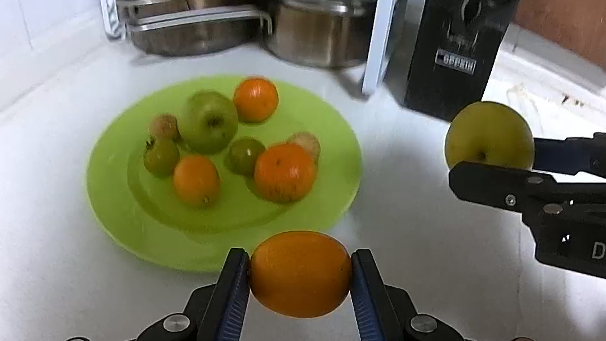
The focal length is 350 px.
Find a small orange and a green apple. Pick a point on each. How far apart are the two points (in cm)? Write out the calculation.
Small orange: at (286, 170), depth ≈ 23.3 cm
Green apple: at (487, 131), depth ≈ 15.0 cm
Gap across the image ≈ 10.2 cm
Depth gap = 23.3 - 15.0 = 8.3 cm
Total distance = √(gap across the image² + depth gap²) = √(10.2² + 8.3²) = 13.2 cm
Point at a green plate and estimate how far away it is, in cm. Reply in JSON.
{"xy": [138, 208], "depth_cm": 23.1}
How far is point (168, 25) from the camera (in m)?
0.340
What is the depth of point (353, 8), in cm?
35.1
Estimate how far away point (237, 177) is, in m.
0.268
